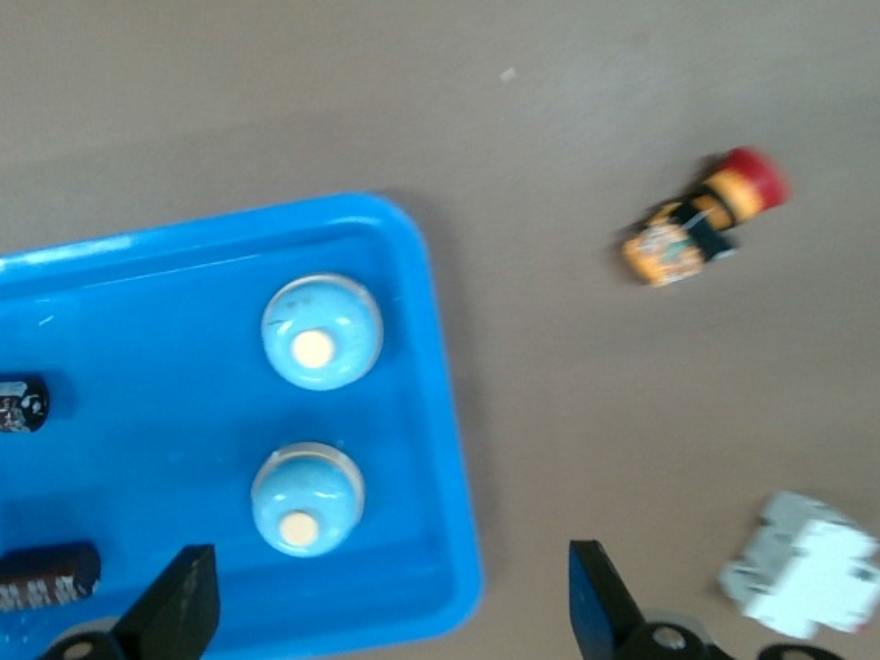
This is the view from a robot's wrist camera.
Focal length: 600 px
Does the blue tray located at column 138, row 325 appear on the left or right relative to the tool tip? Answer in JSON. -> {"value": "left"}
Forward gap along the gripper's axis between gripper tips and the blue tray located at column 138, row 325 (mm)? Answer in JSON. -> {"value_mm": 175}
